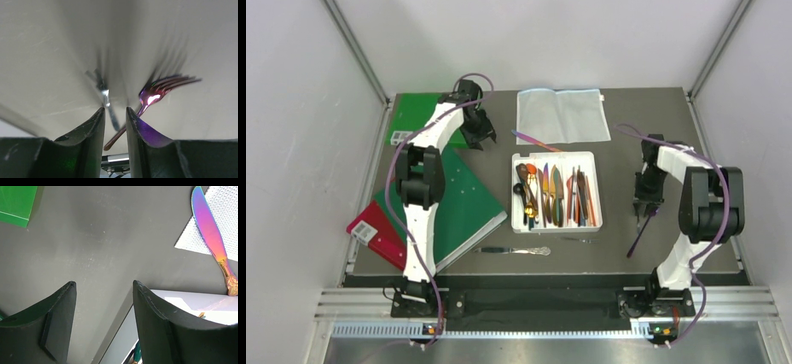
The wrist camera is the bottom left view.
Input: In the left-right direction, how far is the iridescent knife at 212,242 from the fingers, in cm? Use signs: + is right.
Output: +12.8
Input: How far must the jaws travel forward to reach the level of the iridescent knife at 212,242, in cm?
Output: 7.5
